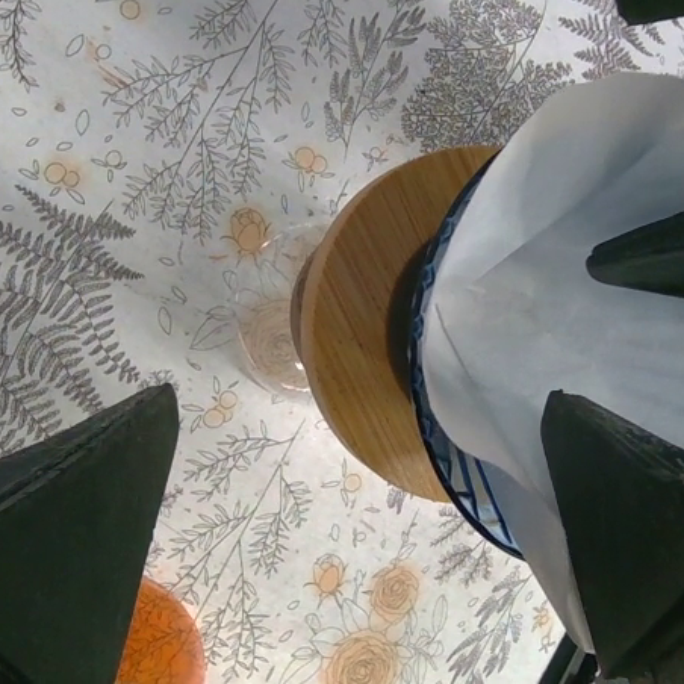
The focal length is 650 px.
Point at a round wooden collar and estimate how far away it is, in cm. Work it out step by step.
Pixel: (382, 230)
Endpoints: (362, 462), (402, 165)
Size in pixels = √((402 − 362)² + (462 − 165)²) = 300 px
Physical size ≈ 8.0 cm
Distance = focal length × physical size / size in pixels = 650 × 8.0 / 300 = 17.3 cm
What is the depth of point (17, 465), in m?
0.097
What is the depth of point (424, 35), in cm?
33.2
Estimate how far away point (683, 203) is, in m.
0.144
